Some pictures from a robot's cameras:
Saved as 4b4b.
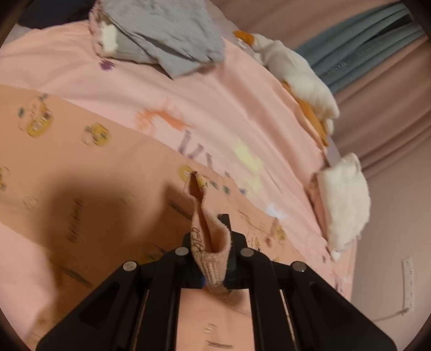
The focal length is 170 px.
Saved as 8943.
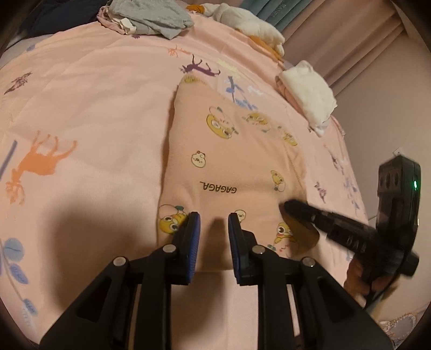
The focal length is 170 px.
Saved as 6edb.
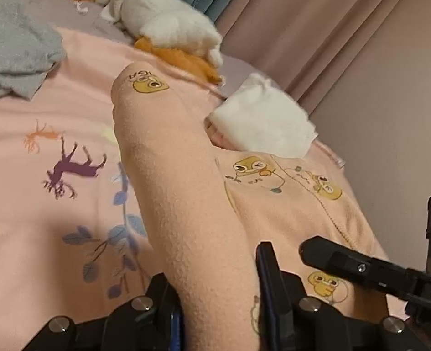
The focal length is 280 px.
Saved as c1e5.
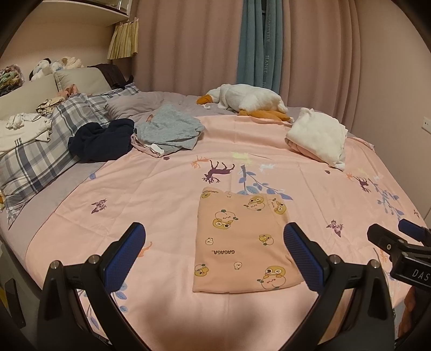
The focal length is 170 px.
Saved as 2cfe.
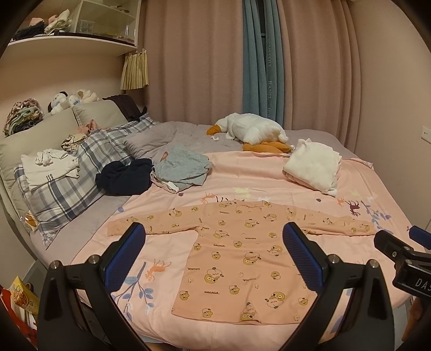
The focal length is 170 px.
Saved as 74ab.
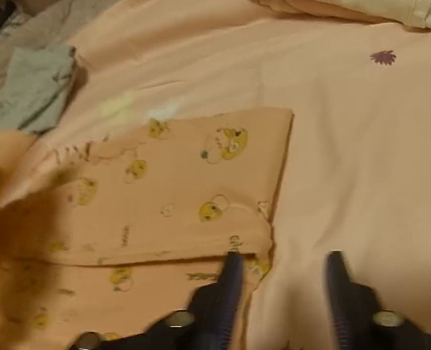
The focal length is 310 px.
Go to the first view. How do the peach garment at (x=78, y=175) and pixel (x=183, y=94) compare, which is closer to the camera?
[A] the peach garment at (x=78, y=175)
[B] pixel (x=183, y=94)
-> A
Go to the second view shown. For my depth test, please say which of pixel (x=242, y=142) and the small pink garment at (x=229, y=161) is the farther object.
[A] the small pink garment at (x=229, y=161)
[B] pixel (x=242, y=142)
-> B
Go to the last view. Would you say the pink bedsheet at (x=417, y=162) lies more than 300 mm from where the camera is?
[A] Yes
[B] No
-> B
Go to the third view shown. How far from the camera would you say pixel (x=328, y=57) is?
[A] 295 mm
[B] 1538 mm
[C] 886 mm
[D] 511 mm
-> B
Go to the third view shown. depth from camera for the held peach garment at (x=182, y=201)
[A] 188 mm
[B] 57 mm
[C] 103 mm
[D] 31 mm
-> C
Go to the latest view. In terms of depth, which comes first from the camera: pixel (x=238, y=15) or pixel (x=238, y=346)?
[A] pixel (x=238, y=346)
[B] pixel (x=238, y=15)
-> A
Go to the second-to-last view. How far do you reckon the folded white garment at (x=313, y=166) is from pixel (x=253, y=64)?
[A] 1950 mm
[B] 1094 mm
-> B
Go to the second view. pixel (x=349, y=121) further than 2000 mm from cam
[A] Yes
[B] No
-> B
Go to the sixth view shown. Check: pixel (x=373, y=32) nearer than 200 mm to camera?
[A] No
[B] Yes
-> A
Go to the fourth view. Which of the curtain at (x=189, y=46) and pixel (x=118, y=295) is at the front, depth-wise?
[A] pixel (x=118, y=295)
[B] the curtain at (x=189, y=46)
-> A
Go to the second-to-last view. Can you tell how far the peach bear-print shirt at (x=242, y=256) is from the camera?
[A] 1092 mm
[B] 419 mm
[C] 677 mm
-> B
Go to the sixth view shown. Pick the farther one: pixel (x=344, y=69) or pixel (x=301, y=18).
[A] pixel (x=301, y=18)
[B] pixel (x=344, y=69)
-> A
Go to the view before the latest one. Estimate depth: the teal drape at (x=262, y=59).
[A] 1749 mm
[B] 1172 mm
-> B
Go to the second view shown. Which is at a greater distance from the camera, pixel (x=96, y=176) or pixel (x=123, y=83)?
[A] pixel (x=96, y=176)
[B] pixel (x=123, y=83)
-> B
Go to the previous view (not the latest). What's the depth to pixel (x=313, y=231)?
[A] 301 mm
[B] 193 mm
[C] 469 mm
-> C
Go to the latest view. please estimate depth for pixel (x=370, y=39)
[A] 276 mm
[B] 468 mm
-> A
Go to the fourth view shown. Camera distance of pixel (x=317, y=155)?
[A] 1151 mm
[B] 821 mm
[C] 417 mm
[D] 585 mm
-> D
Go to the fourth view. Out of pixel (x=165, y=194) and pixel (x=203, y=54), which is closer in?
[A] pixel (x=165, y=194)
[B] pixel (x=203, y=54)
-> A
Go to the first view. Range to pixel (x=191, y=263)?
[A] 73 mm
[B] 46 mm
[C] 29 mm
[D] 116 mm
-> A
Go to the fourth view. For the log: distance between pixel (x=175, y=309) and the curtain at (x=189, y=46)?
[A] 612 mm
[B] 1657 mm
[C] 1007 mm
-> B
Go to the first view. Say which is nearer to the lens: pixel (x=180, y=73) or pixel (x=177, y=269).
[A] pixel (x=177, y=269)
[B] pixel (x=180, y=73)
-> A
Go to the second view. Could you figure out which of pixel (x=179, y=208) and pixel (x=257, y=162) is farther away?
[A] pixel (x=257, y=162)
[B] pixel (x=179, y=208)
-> A
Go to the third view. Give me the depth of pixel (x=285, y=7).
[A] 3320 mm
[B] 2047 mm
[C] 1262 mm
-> C
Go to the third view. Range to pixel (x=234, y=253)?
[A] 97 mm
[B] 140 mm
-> A
